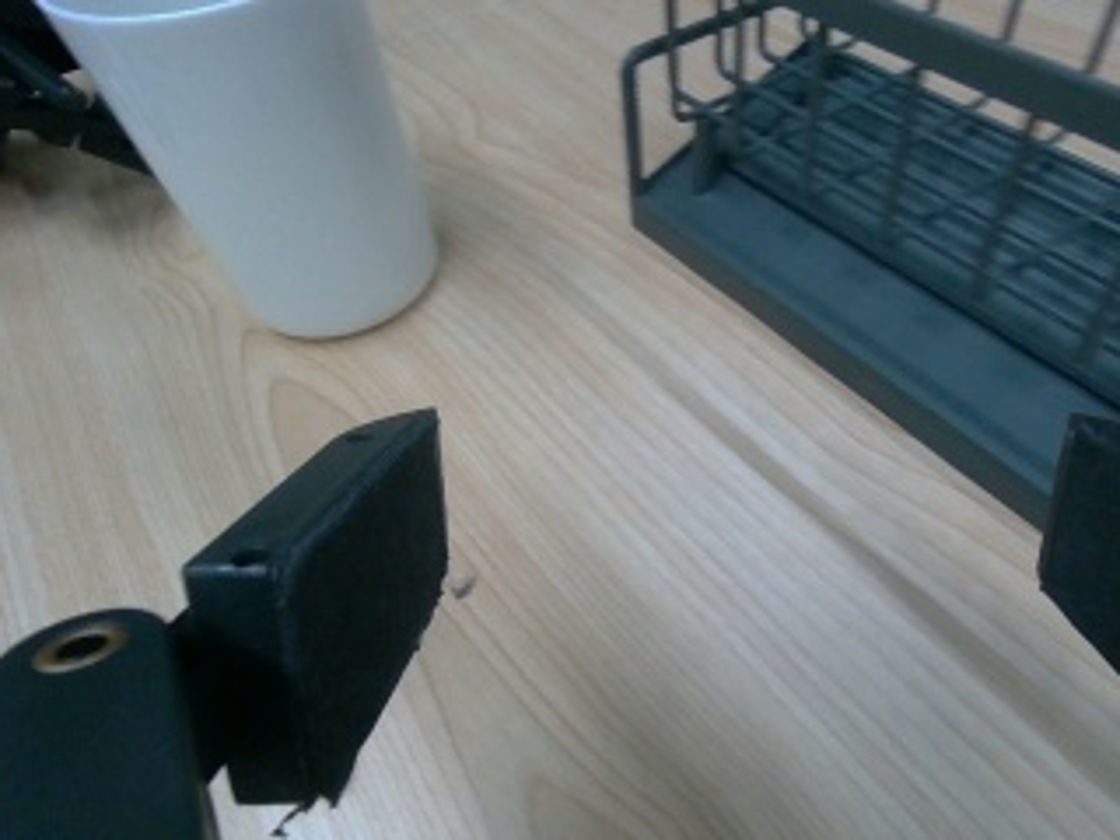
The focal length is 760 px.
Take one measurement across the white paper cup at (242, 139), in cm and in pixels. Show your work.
Real span: about 6.7 cm
Edges: (168, 191), (375, 48)
Apparent span = sqrt((375 - 168)^2 + (191 - 48)^2) = 252 px
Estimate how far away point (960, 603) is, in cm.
17.8
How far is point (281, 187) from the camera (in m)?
0.199
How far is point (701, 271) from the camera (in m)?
0.253
